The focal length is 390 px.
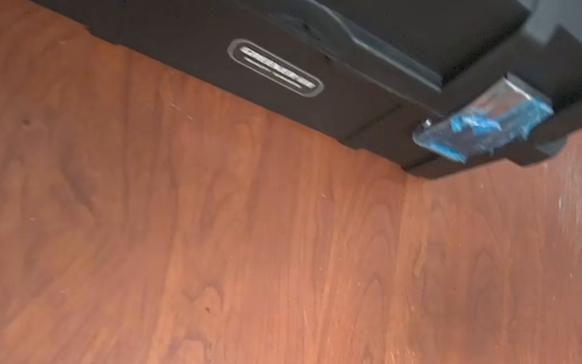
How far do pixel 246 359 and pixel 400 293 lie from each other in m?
0.142

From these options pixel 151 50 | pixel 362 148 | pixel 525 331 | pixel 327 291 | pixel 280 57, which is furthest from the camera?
pixel 525 331

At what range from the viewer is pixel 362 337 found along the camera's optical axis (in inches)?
11.47

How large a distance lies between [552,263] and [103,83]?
0.462m

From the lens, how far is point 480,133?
247 millimetres

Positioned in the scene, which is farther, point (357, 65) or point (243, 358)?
point (243, 358)

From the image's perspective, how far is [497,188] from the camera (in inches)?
15.77

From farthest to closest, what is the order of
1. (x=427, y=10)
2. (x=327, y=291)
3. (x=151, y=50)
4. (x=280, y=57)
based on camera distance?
1. (x=327, y=291)
2. (x=151, y=50)
3. (x=280, y=57)
4. (x=427, y=10)

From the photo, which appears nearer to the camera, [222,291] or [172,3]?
[172,3]

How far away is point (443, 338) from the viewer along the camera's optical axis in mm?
325

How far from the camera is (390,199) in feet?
1.097

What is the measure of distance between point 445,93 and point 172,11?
0.155 meters

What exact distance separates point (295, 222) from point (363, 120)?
0.085 metres

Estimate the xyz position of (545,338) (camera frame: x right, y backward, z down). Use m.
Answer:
(0.273, -0.383, 0.156)

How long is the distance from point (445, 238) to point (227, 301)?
212 mm

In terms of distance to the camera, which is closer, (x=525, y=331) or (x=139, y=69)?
(x=139, y=69)

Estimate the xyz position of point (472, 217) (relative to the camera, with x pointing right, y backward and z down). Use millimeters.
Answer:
(181, -375, 34)

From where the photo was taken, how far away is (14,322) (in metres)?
0.206

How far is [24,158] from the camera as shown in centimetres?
22.8

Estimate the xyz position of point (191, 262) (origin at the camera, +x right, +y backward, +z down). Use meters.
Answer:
(-0.064, -0.252, 0.050)

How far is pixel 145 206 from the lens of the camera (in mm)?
249

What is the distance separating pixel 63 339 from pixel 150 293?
0.162 ft

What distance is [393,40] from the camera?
211 mm
